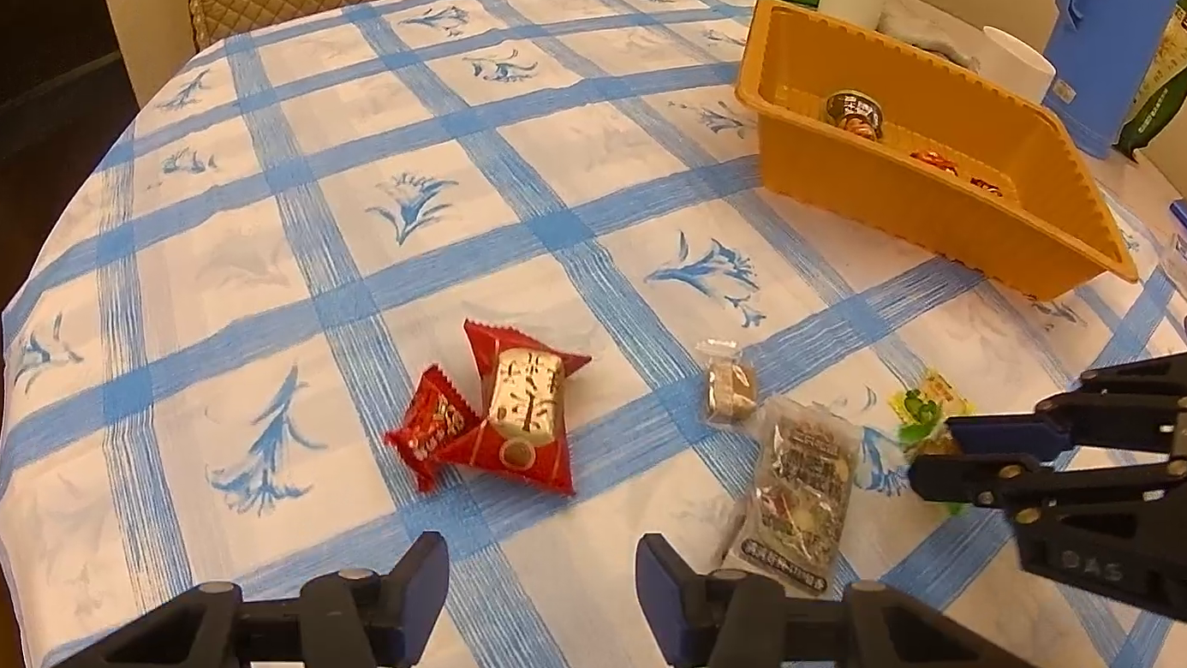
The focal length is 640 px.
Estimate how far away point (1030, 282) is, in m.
0.313
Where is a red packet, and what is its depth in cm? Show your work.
Location: (518, 438)
Edge pixels: (504, 476), (533, 339)
Span in pixels = sqrt((533 - 504)^2 + (476 - 339)^2) = 140 px
Physical span ≈ 5.3 cm
Distance from the camera = focal length * physical span / span in pixels = 640 * 5.3 / 140 = 24.2 cm
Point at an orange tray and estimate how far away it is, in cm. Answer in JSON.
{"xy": [1046, 236], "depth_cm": 27.2}
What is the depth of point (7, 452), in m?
0.231
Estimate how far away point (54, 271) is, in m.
0.294
